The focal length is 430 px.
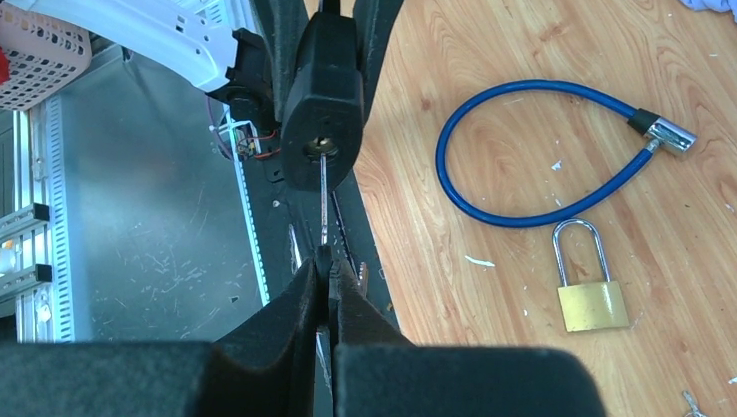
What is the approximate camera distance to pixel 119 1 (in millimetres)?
379

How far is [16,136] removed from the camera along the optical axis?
793 mm

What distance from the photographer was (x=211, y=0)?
2.343ft

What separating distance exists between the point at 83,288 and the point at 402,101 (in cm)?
57.3

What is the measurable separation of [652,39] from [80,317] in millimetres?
862

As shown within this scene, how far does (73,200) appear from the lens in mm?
708

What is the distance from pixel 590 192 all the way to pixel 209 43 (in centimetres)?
43.8

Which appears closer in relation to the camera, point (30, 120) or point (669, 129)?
point (669, 129)

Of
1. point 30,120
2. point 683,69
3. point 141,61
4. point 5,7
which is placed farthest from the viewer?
point 30,120

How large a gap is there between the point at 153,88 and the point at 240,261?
0.36 metres

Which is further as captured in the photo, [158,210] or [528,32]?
[158,210]

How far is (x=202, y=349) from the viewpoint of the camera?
0.04 m

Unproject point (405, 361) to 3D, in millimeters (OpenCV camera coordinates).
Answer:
(3, 12, 34)

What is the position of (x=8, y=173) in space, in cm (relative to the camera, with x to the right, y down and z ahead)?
(-179.0, -17.4, 202.6)

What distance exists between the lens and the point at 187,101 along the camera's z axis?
2.228ft

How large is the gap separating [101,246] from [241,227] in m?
0.26

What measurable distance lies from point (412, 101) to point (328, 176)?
41.7 centimetres

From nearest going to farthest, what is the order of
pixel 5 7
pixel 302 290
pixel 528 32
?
pixel 302 290, pixel 528 32, pixel 5 7

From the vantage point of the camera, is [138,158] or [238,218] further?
[138,158]

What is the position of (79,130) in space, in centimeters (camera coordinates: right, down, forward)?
(-52.0, -14.0, 74.2)

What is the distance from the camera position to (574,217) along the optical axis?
0.47m

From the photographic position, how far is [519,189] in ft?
1.64

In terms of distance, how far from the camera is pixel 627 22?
0.51 metres
